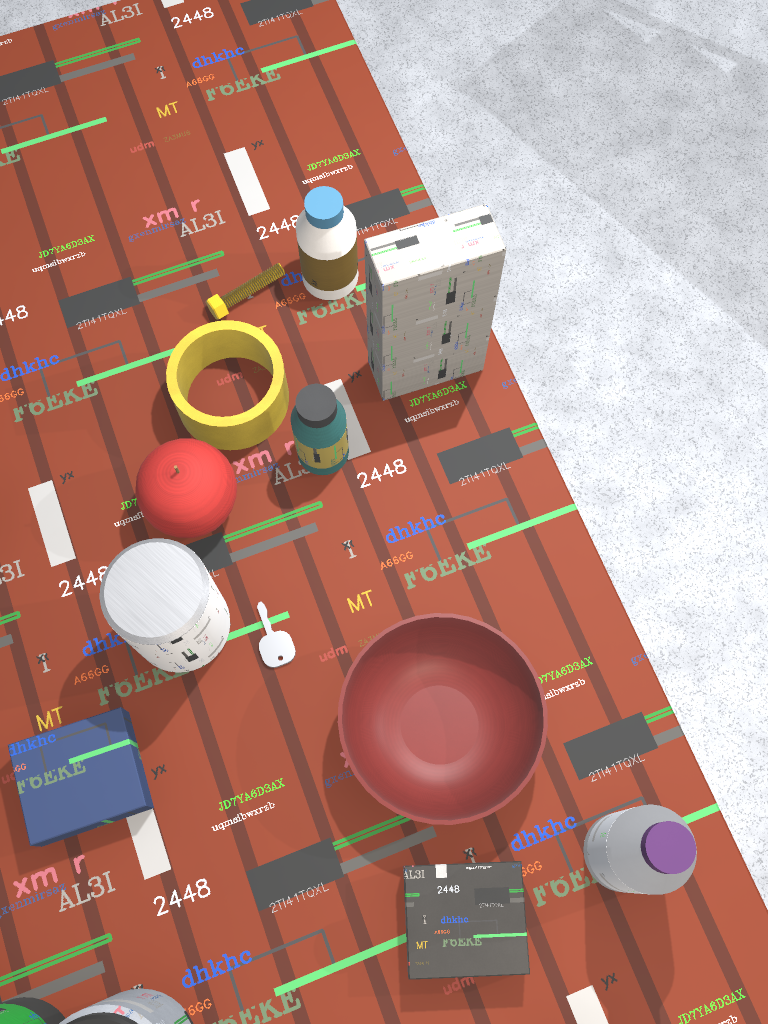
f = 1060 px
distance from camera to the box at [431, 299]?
About 74.3 cm
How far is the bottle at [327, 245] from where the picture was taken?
About 83.3 cm
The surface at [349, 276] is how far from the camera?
About 88.4 cm
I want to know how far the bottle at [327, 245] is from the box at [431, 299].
About 13.3 cm
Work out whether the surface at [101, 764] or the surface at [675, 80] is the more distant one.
The surface at [675, 80]
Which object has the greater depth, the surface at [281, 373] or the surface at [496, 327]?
The surface at [496, 327]
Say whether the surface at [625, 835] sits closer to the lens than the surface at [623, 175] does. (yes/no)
Yes
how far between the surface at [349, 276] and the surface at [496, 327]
About 76.6 cm
